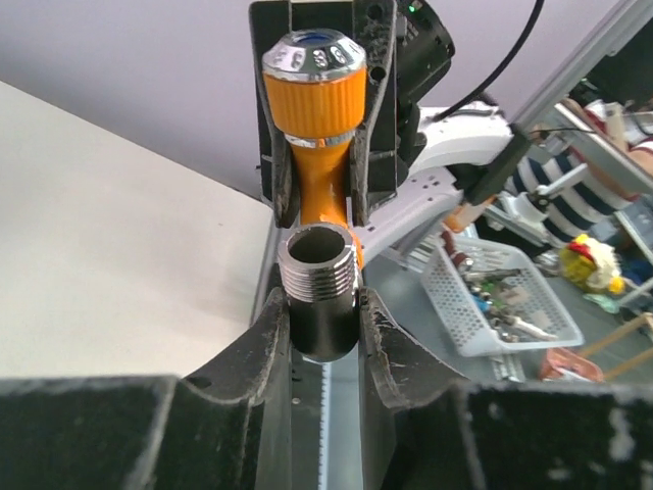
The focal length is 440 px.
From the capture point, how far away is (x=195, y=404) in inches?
1.38

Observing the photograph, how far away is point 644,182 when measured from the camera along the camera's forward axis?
2.995 feet

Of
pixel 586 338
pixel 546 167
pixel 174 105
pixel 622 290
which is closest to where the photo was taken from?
pixel 174 105

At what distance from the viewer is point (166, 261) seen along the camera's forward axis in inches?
24.89

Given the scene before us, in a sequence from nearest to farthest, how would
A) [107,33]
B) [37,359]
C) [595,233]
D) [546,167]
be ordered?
[37,359]
[107,33]
[546,167]
[595,233]

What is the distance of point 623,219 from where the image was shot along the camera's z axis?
152.40 inches

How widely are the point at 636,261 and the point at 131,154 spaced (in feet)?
13.942

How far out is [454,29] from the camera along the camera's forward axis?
69.0cm

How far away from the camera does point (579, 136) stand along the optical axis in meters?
0.944

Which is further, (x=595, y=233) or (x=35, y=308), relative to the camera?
(x=595, y=233)

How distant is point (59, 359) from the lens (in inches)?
18.66

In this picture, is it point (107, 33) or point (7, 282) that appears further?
point (107, 33)

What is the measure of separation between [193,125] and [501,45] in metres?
0.546

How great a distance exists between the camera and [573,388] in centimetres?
3.4

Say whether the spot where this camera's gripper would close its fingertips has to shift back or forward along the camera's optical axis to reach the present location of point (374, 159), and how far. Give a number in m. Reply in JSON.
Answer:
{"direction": "forward", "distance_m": 0.083}

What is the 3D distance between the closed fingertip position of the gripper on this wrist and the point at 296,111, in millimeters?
67

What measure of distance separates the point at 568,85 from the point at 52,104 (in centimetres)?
88.9

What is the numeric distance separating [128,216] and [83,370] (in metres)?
0.248

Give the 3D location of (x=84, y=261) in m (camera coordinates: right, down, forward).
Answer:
(-0.312, 0.022, 0.566)

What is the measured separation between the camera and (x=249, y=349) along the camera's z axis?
0.300 feet

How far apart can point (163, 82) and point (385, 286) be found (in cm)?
54.1

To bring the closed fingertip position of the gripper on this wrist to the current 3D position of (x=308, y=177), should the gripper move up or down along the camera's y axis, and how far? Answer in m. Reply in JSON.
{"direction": "up", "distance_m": 0.046}

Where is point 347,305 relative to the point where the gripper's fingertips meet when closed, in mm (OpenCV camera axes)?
(5, -2, -28)

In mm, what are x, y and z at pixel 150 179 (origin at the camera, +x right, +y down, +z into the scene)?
(-290, -109, 725)

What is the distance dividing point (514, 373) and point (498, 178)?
0.515 metres

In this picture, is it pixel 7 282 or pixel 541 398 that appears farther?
pixel 7 282

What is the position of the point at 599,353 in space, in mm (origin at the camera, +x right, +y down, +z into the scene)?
(1759, 700, 2770)
